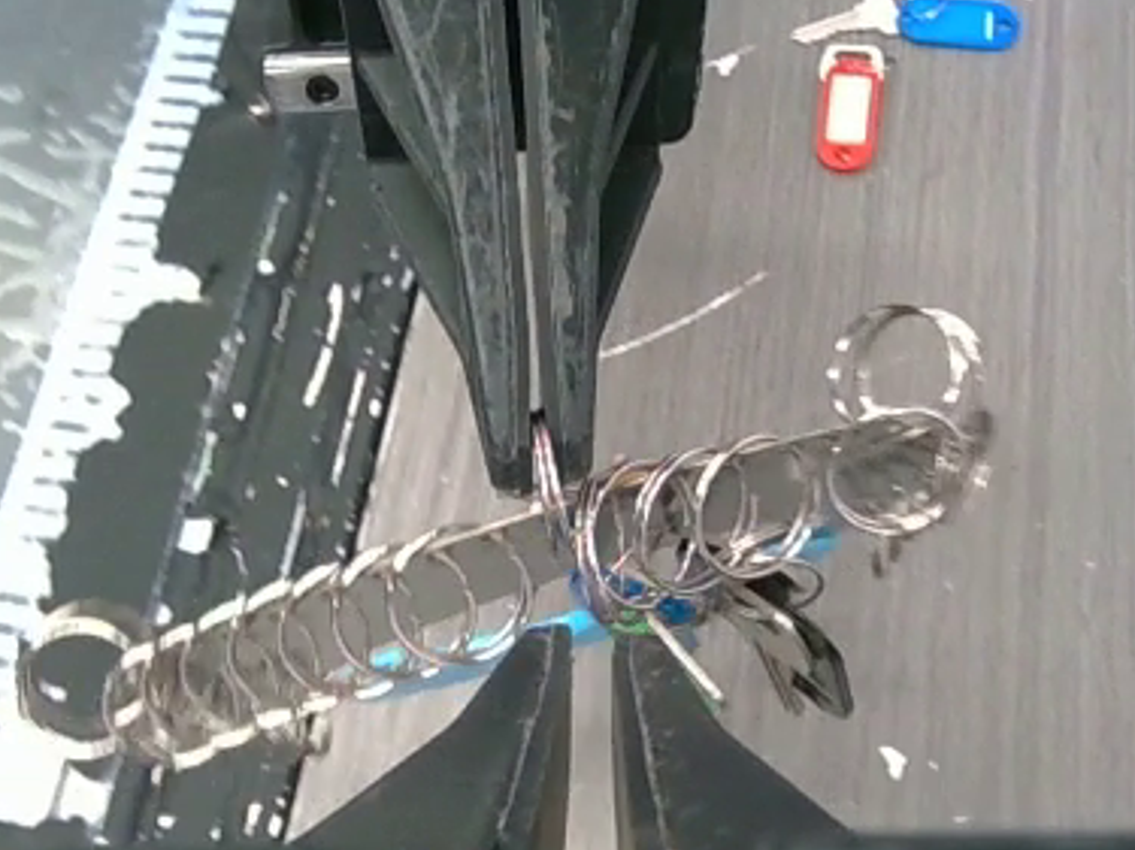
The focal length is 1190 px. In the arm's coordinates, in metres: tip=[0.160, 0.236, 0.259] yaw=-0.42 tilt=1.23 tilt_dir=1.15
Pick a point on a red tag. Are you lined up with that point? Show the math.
Red tag: at (848, 65)
Where the gripper would land if it went straight down: (594, 840)
Error right in the image: about 0.099 m
Error up in the image: about 0.295 m
Image right, in the arm's axes = (cos(yaw), sin(yaw)) = (cos(-0.42), sin(-0.42)) = (0.913, -0.408)
Image up, in the arm's axes = (-sin(yaw), cos(yaw)) = (0.408, 0.913)
Move = error right * image right + error up * image up = 0.099 * (0.913, -0.408) + 0.295 * (0.408, 0.913) = (0.211, 0.229) m
New position = tip + move = (0.160, 0.236) + (0.211, 0.229) = (0.371, 0.465) m
Distance to move = sqrt(0.211^2 + 0.229^2) = 0.311 m
Lined up (within 0.02 m)? 0.311 >= 0.02, so no
